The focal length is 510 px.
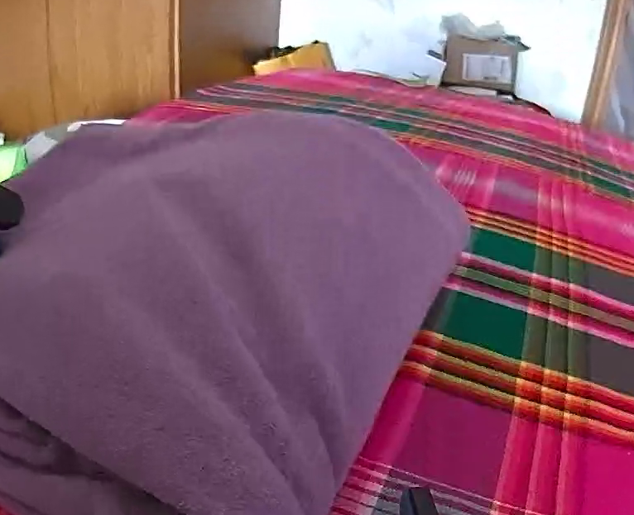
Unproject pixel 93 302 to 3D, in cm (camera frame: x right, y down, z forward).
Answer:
(-6.0, 1.0, 12.8)

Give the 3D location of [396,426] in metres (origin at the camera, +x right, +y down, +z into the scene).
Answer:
(0.026, 0.054, 0.157)

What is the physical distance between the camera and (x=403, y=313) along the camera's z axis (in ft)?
0.570

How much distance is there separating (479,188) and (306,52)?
123.7 cm

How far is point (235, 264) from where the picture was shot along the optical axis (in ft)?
0.479

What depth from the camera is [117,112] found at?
1207 mm

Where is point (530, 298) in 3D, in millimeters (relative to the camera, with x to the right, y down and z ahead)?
(102, 16, 229)

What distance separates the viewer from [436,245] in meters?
0.205

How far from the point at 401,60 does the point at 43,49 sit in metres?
1.020

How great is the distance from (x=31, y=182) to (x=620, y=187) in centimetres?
45.6

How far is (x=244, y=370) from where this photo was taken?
4.62 inches

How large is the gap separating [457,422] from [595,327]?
10.2cm

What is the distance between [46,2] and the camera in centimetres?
110.8

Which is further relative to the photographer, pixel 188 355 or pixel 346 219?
pixel 346 219

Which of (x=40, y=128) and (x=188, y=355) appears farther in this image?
(x=40, y=128)

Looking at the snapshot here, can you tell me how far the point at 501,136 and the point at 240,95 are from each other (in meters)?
0.284

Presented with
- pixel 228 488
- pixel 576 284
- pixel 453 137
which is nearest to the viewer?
pixel 228 488

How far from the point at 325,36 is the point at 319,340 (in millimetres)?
1554

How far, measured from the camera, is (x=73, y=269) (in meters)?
0.140

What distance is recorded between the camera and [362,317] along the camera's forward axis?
0.520 feet

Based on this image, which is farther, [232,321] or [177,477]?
[232,321]

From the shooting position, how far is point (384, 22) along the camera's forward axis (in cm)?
142.5

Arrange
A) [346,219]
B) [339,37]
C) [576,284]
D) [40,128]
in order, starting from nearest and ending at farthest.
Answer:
[346,219]
[576,284]
[40,128]
[339,37]
